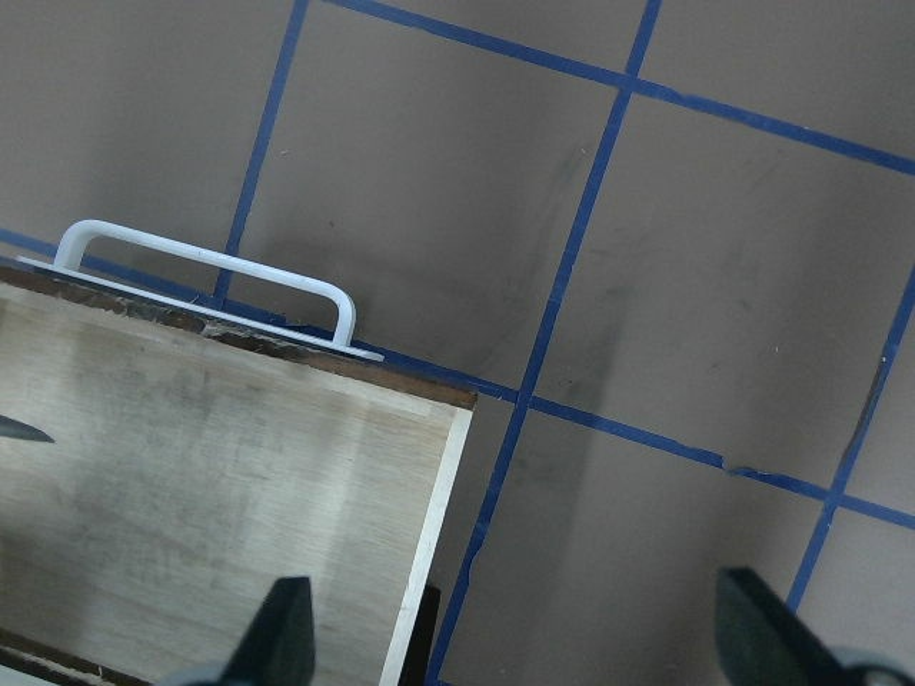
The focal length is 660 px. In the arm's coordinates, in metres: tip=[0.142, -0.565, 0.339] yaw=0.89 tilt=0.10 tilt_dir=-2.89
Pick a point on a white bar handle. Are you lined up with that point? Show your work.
White bar handle: at (87, 229)
Spot straight below the gripper: (513, 403)
Gap right in the image ≈ -0.233 m
Gap up in the image ≈ 0.118 m
Image right, in the arm's axes = (cos(yaw), sin(yaw)) = (cos(0.89), sin(0.89)) = (0.629, 0.777)
Image up, in the arm's axes = (-sin(yaw), cos(yaw)) = (-0.777, 0.629)
Move = gap right · image right + gap up · image up = -0.233 · (0.629, 0.777) + 0.118 · (-0.777, 0.629) = (-0.238, -0.107) m
Goal = tip + move = (0.142, -0.565) + (-0.238, -0.107) = (-0.096, -0.672) m
Distance to move = √((-0.238)² + (-0.107)²) = 0.261 m
Lined up (within 0.02 m)? 0.261 ≥ 0.02, so no
